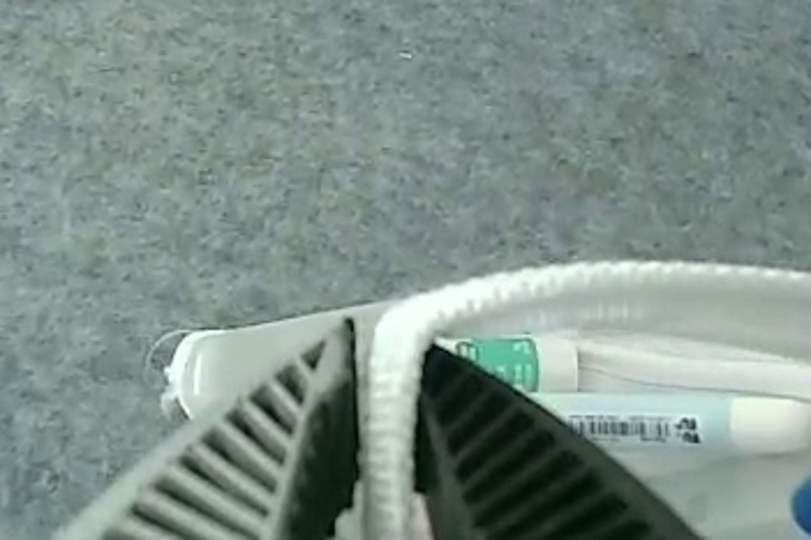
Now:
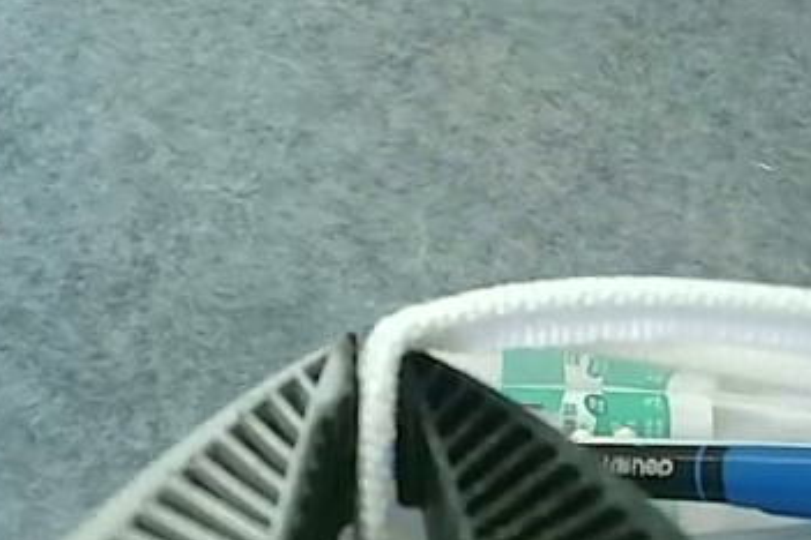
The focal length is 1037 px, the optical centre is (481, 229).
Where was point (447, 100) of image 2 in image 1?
[65, 64]
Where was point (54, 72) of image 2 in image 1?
out of view
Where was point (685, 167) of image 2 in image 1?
[325, 75]
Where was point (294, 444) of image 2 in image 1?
on the gripper
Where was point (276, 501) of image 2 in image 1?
on the gripper
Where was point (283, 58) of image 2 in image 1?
out of view
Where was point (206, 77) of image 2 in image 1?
out of view
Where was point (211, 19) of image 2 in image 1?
out of view
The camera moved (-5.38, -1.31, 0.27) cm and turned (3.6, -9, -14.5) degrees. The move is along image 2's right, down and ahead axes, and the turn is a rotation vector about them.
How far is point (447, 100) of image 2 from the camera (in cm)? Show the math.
Match in image 1: (65, 64)
Lens distortion: small
With the camera's turn undone = (65, 64) rotated by (-3.6, 9, 14.5) degrees = (289, 62)
Disparity in x = 289 − 447 = -158 px
Pixels from centre = 289 − 481 = -192 px
Depth = (focal length × move right − pixels from centre × move ahead) / disparity = (1037 × (-5.38) − (-192) × 0.27) / (-158) = (-5579.06 − (-51.84)) / (-158) = -5527.22 / (-158) = 35.0 cm
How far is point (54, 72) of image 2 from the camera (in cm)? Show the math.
Match in image 1: out of view, so can't triangulate
Depth by eye ≈ 34.3 cm
